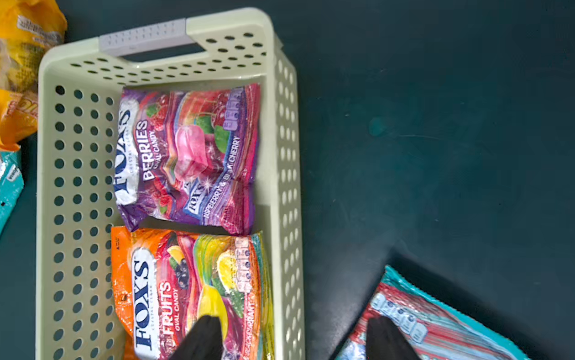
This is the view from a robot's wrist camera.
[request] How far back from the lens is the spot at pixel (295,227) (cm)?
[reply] 24.9 cm
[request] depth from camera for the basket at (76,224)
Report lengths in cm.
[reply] 27.7 cm
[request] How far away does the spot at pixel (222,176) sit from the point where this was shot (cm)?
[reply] 25.9 cm
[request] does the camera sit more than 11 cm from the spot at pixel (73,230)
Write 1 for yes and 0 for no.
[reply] 1
